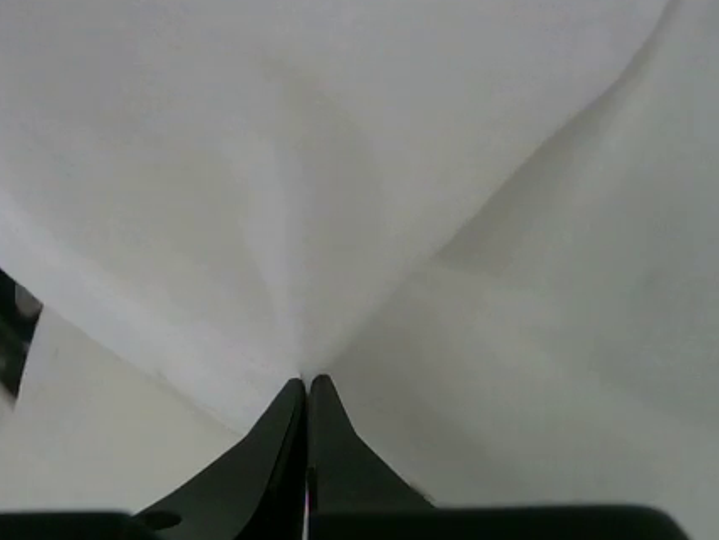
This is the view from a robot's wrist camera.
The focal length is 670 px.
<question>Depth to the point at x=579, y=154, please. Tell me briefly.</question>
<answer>Relative to the camera, the point at x=579, y=154 sits at a depth of 23.9 cm.</answer>
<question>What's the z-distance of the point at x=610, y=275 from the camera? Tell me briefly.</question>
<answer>From the viewpoint of this photo, the point at x=610, y=275 is 23.1 cm away.</answer>
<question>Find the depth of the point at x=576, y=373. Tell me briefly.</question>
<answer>The estimated depth of the point at x=576, y=373 from the camera is 23.6 cm.</answer>
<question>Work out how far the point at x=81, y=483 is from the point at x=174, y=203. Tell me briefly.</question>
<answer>A string stretched from the point at x=81, y=483 to the point at x=174, y=203 would measure 21.0 cm.</answer>
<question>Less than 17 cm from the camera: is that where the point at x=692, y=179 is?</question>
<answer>no</answer>
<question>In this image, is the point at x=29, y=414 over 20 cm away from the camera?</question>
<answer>yes</answer>
